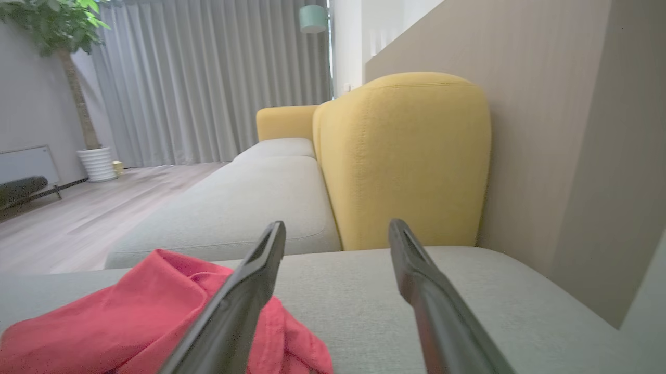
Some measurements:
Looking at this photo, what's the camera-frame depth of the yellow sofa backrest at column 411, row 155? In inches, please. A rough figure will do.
That's 20 inches.
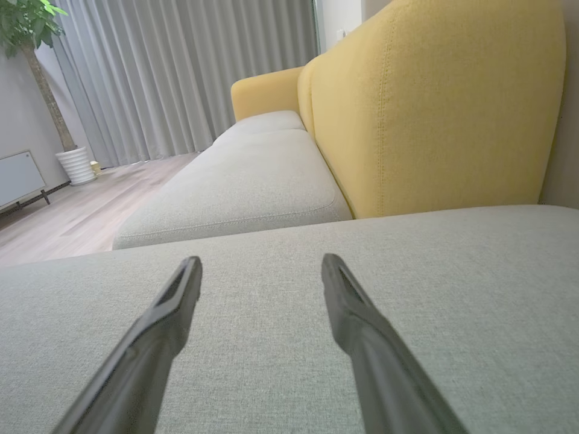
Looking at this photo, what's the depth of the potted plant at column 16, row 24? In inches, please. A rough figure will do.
That's 98 inches.
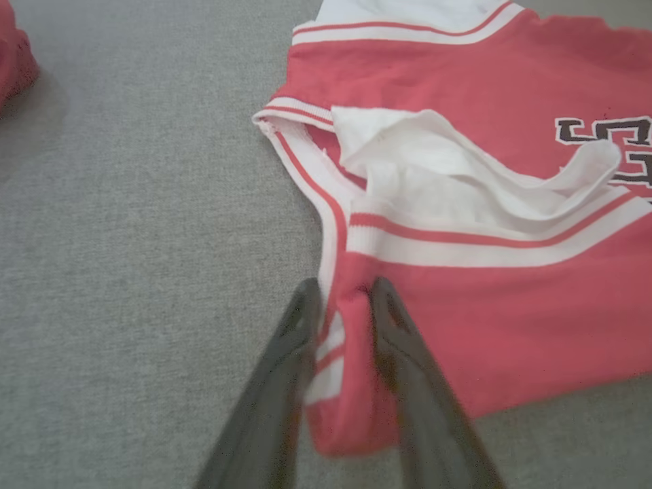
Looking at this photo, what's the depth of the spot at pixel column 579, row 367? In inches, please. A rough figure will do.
That's 5 inches.
